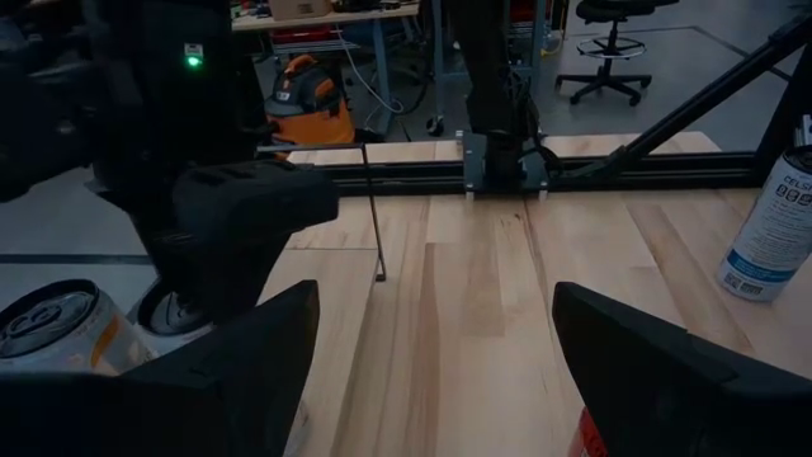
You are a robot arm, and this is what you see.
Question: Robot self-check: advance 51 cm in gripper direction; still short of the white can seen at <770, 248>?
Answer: no

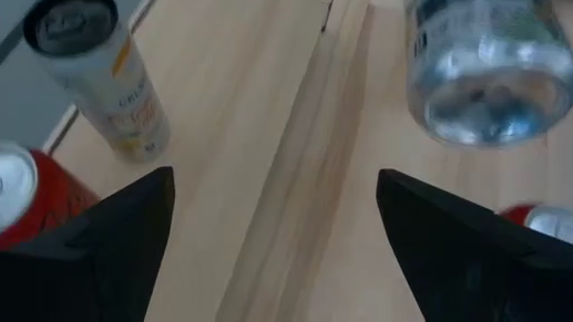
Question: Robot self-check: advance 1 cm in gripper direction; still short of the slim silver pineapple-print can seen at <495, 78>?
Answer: yes

